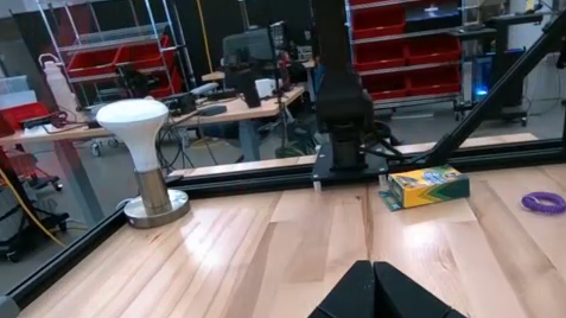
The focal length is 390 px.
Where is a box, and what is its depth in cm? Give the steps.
Pixel: (434, 185)
Endpoints: (391, 192), (468, 179)
Apparent size = sqrt((468 - 391)**2 + (192 - 179)**2) = 78 px
Real size ~ 10.8 cm
Depth = focal length * real size / apparent size = 390 * 10.8 / 78 = 54.0 cm
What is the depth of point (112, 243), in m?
0.552
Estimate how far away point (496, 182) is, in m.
0.572
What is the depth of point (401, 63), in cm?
366.3
